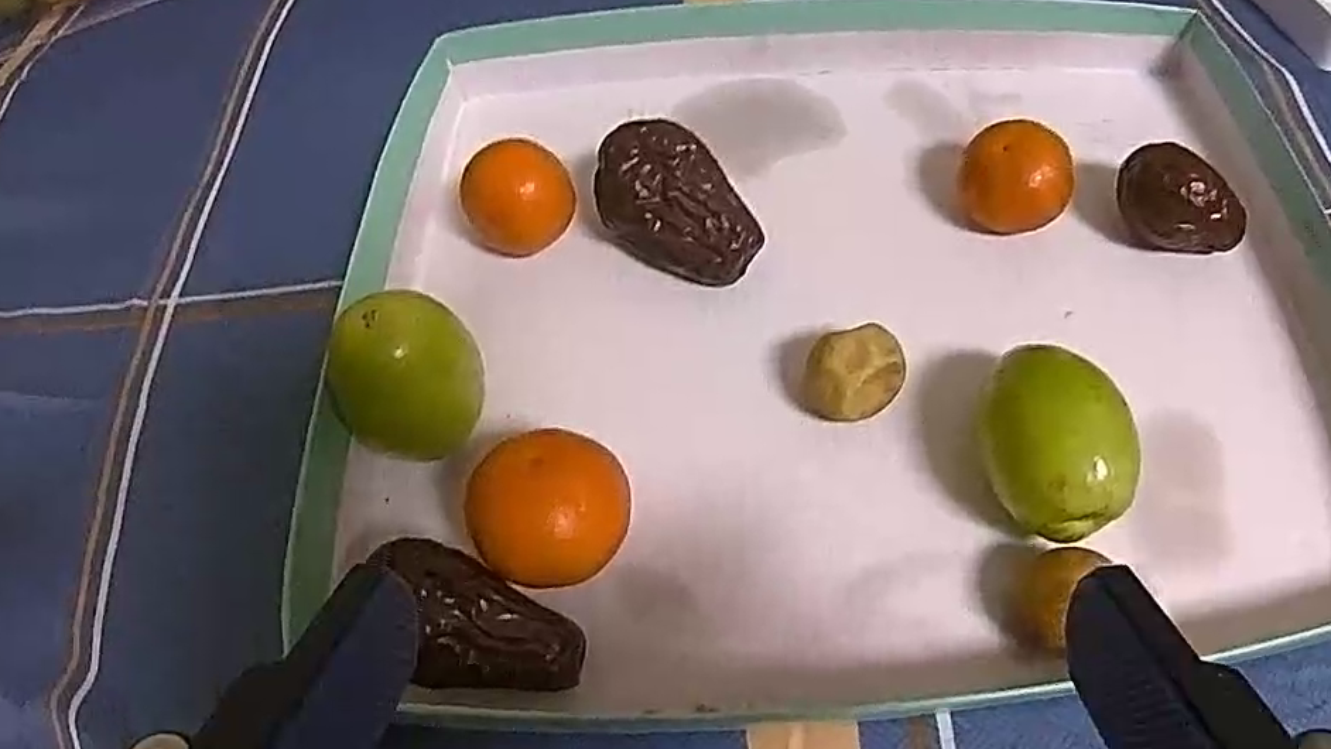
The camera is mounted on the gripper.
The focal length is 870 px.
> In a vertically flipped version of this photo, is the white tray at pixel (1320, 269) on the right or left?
right
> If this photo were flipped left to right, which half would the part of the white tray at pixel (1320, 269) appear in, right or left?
left
